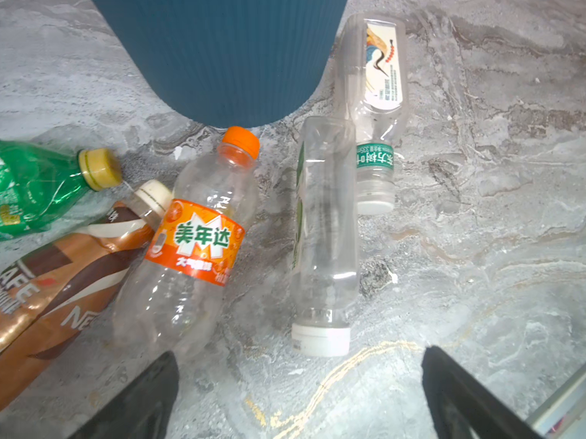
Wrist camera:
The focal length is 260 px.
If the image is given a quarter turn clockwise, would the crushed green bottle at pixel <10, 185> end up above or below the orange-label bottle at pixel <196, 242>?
Above.
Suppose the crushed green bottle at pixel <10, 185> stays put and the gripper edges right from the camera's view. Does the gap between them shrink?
No.
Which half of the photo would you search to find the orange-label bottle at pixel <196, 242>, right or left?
Left.
